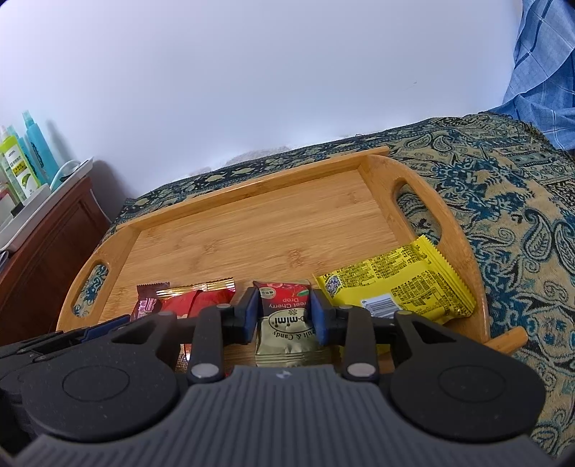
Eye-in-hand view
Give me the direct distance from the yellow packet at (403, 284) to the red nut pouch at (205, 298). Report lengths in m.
Approximately 0.127 metres.
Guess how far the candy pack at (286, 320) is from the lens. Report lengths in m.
Approximately 0.124 metres.
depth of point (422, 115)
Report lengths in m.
Approximately 0.453 metres.
